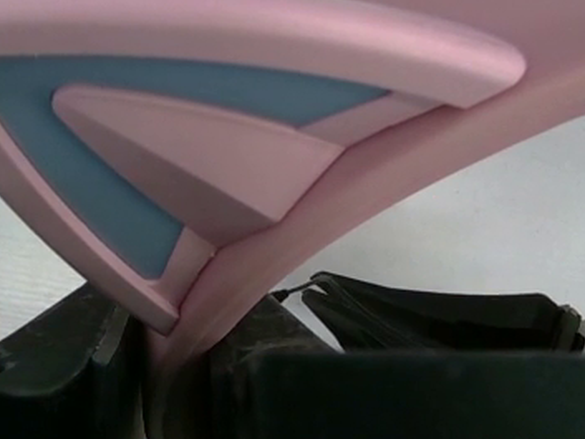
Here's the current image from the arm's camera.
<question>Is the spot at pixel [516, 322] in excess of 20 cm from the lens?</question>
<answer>yes</answer>
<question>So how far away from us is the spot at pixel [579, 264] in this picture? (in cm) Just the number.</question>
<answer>59</answer>
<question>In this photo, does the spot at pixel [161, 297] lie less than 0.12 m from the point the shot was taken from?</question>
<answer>yes</answer>
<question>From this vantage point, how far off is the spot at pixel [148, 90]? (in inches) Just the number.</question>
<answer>3</answer>
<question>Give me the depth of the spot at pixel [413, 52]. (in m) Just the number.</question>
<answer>0.06</answer>
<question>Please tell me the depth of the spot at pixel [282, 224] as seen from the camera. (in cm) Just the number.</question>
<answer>8</answer>
